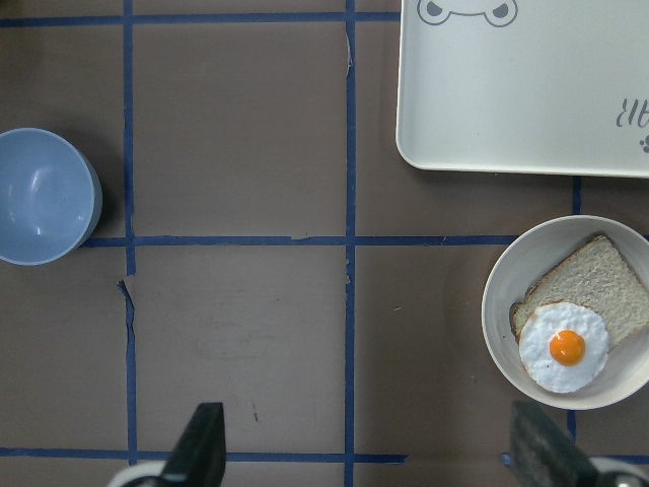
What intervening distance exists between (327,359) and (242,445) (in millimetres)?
133

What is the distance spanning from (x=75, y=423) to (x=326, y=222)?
14.05 inches

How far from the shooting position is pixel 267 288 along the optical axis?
20.12 inches

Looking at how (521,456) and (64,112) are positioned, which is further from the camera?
(64,112)

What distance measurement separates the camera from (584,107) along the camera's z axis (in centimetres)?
49.4

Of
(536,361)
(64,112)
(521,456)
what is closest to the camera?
(521,456)

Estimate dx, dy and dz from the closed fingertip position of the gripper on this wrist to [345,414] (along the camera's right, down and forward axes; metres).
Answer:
(0.007, 0.127, 0.352)

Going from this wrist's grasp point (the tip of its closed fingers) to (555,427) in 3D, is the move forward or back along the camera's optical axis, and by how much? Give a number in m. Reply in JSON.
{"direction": "back", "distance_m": 0.034}

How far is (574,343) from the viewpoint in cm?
46.8

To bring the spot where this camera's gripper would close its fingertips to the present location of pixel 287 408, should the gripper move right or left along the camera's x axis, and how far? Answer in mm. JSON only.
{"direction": "left", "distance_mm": 56}

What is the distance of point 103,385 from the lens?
0.519m

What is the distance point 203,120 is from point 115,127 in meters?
0.097

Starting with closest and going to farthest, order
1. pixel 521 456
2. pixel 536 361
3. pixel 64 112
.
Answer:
pixel 521 456, pixel 536 361, pixel 64 112

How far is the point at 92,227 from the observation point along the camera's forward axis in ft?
1.601

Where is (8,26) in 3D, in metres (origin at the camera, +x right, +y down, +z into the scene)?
(-0.348, -0.239, 0.509)

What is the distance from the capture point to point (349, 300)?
509mm

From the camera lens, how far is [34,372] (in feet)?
1.709

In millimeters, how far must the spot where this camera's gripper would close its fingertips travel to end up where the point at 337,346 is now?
354

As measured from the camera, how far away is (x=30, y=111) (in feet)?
1.680

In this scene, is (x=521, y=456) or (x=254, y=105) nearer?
(x=521, y=456)

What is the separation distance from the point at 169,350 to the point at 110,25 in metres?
0.358

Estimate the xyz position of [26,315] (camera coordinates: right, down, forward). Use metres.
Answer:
(-0.332, 0.077, 0.519)

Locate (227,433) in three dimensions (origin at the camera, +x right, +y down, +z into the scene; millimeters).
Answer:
(-109, 207, 517)

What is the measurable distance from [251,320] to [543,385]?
311 millimetres

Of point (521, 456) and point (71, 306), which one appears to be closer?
point (521, 456)

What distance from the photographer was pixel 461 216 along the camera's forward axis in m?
0.503

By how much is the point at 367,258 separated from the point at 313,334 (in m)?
0.101
